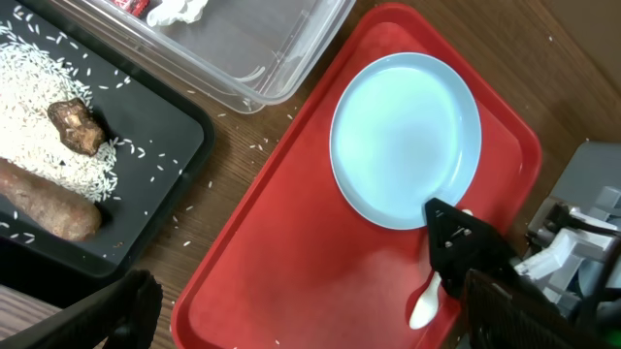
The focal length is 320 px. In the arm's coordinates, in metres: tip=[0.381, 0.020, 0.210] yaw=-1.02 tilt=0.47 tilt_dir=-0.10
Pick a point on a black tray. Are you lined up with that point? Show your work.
Black tray: pixel (155, 195)
Going straight down, the gripper lands at: (242, 189)
Gap right in the picture ≈ -0.078 m
Gap up in the picture ≈ -0.003 m
Picture right, in the arm's axes = (cos(yaw), sin(yaw)) = (cos(-1.02), sin(-1.02)) = (0.523, -0.852)
Picture up, in the arm's axes = (-sin(yaw), cos(yaw)) = (0.852, 0.523)
Move = gap right * picture right + gap up * picture up = -0.078 * (0.523, -0.852) + (-0.003) * (0.852, 0.523) = (-0.043, 0.065) m
Target = tip + move = (0.381, 0.020) + (-0.043, 0.065) = (0.338, 0.085) m
Distance to move = sqrt((-0.043)^2 + 0.065^2) = 0.078 m
Lined up (within 0.02 m)? 0.078 >= 0.02, so no
